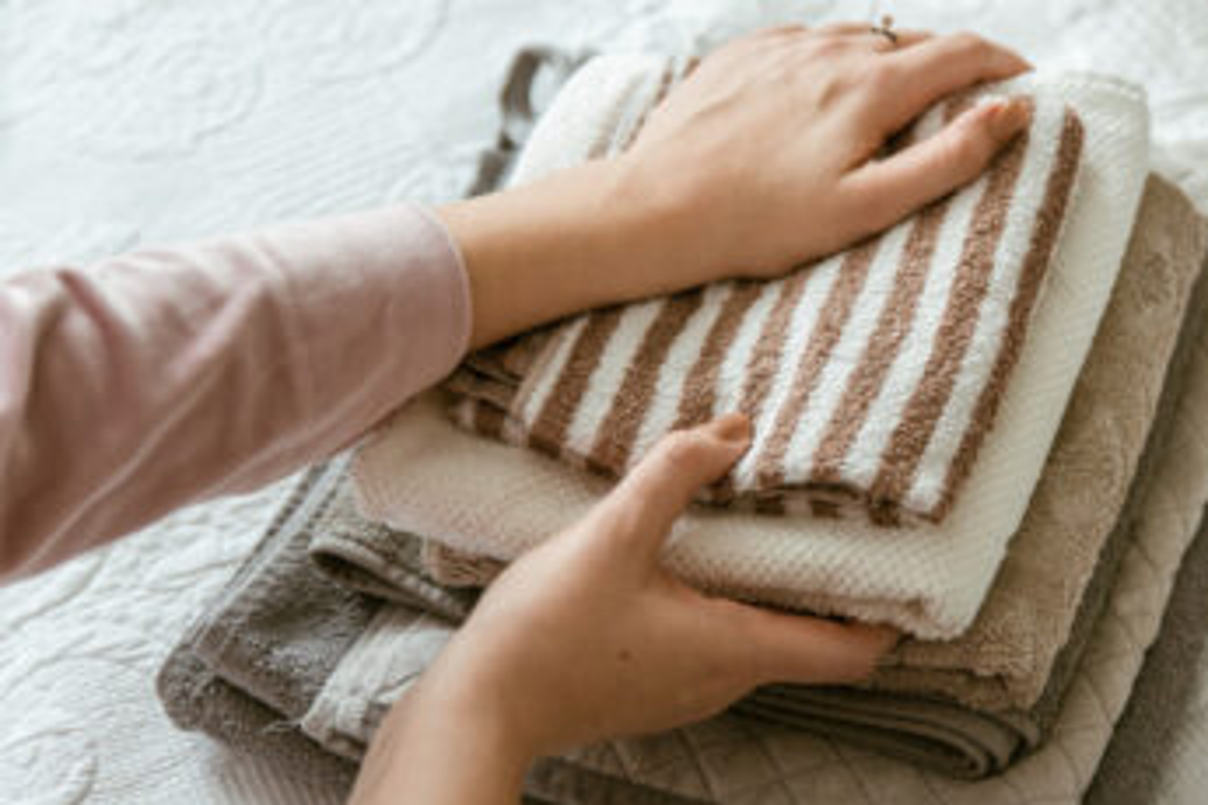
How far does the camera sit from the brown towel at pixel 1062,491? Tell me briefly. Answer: Along the camera's viewing axis, the brown towel at pixel 1062,491 is 0.887 metres out.
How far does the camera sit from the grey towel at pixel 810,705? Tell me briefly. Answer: Along the camera's viewing axis, the grey towel at pixel 810,705 is 0.882 metres out.
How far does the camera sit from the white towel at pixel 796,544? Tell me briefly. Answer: Along the camera's viewing axis, the white towel at pixel 796,544 is 0.838 metres out.
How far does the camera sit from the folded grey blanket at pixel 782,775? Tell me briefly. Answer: Along the camera's viewing axis, the folded grey blanket at pixel 782,775 is 0.884 metres out.
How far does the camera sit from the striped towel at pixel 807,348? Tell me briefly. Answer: Along the camera's viewing axis, the striped towel at pixel 807,348 is 0.858 metres out.
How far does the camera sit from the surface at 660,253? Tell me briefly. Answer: Along the camera's viewing axis, the surface at 660,253 is 0.889 metres out.
